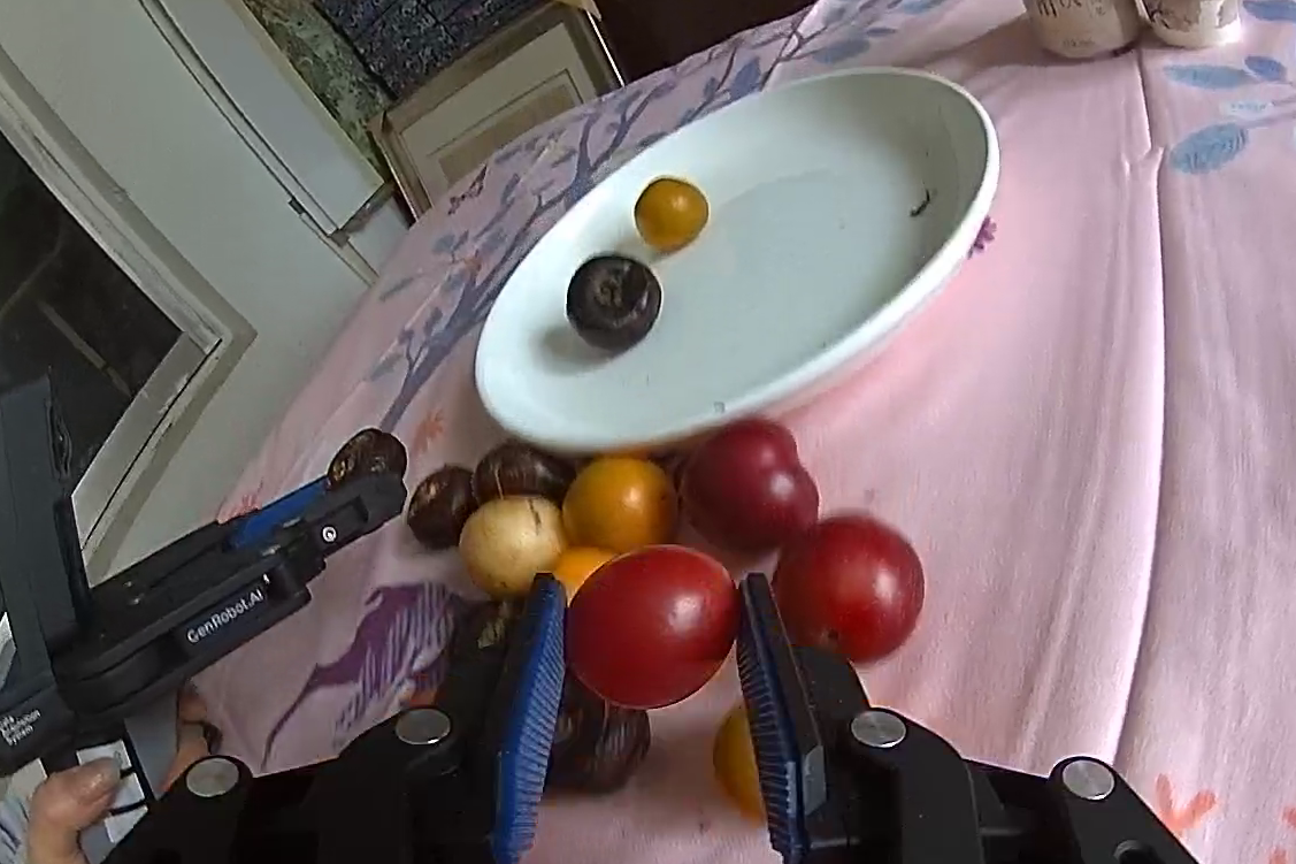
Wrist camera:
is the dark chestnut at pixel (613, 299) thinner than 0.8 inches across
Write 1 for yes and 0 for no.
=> 0
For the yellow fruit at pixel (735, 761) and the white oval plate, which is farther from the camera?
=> white oval plate
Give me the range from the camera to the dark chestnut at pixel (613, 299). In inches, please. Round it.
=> 12
